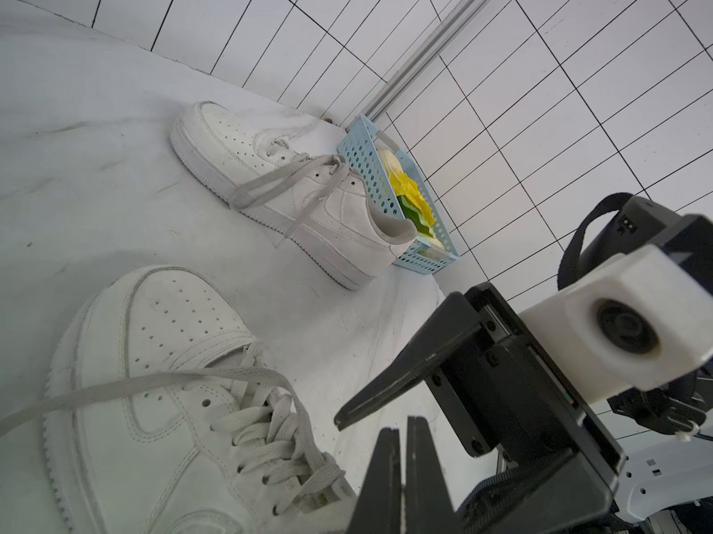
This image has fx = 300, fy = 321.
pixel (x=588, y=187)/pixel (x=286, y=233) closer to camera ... pixel (x=286, y=233)
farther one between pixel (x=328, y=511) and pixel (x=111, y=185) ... pixel (x=111, y=185)
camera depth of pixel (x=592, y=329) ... 4.5 in
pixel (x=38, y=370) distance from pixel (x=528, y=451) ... 10.0 in
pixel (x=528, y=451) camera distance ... 4.9 in
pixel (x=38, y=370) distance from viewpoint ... 7.2 in
